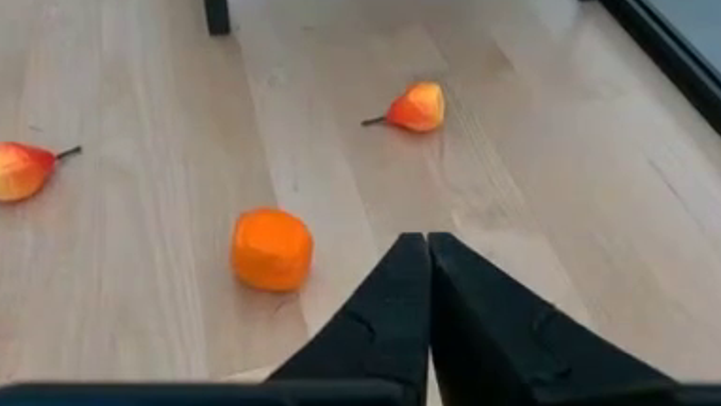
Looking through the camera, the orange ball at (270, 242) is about 29 centimetres away.
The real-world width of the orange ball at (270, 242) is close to 4 centimetres.
